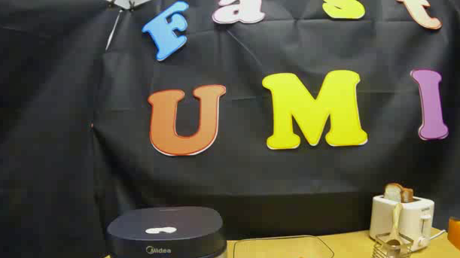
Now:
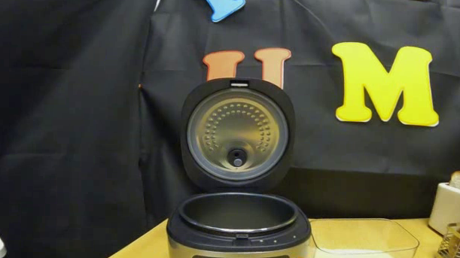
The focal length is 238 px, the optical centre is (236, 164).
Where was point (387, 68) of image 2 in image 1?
[314, 95]
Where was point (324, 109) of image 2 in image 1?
[257, 140]
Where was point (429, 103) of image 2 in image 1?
[357, 123]
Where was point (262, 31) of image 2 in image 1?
[201, 68]
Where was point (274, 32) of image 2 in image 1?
[211, 69]
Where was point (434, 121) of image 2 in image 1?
[362, 139]
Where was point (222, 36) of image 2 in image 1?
[165, 75]
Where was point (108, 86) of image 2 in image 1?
[64, 125]
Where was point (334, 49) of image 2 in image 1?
[264, 81]
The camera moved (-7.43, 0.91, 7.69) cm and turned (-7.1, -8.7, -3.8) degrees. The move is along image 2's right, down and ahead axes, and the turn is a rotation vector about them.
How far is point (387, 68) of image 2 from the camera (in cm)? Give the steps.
Same point in image 1: (314, 95)
Lens distortion: too large to triangulate
Estimated depth ≈ 55.1 cm
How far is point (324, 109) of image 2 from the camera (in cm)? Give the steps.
Same point in image 1: (257, 140)
Lens distortion: too large to triangulate
Estimated depth ≈ 66.4 cm
